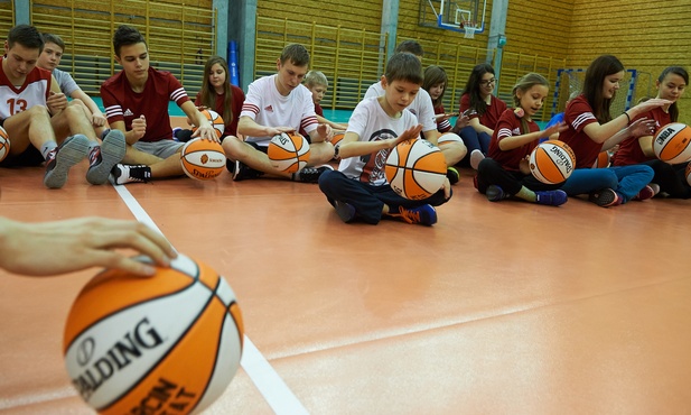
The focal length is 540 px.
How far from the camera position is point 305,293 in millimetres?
2076

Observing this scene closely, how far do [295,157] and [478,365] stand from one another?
296cm

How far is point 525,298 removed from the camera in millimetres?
2195

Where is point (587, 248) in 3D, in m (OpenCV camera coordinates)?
(1.38, 0.23, 3.08)

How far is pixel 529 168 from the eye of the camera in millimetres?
4496

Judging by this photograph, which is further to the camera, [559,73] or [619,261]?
[559,73]

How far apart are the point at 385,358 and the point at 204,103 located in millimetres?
4470

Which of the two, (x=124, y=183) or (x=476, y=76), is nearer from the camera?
(x=124, y=183)

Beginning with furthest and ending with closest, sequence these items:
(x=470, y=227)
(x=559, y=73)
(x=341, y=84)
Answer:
(x=559, y=73) → (x=341, y=84) → (x=470, y=227)

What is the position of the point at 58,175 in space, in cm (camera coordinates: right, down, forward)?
(-190, -21, 357)

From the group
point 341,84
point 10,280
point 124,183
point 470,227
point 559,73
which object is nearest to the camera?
point 10,280

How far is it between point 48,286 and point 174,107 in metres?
10.6

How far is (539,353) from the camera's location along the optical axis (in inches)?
66.9

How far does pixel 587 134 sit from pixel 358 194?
92.8 inches

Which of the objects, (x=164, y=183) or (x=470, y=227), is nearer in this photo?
(x=470, y=227)

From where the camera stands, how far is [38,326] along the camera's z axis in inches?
65.3

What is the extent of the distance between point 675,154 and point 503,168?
1.56 m

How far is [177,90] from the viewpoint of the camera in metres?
4.43

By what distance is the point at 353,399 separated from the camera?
138cm

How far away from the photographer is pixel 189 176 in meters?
4.18

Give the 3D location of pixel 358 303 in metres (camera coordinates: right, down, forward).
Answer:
(0.05, 0.36, 2.02)

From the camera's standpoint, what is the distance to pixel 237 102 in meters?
5.66

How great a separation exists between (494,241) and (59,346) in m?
2.28
